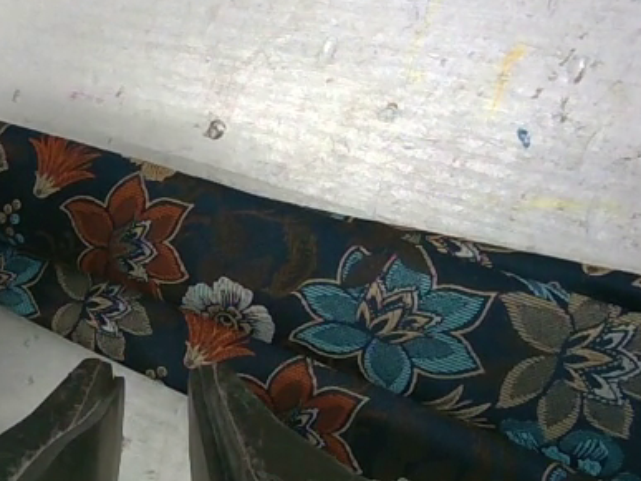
Input: From the viewpoint of this shot, is pixel column 264, row 453 under 56 millimeters away? (Y/N)
Output: N
Input: Compute the depth of pixel column 416, row 234 in camera coordinates. Reply in plain English.
Output: 165 millimeters.
Input: From this vantage point, how far off is pixel column 72, row 68? Reply in plain English.
Output: It's roughly 196 millimeters from the lens.
Input: Work out how far pixel column 497, row 63 is from the camera's viewpoint. Reply in plain English.
Output: It's about 169 millimeters away.
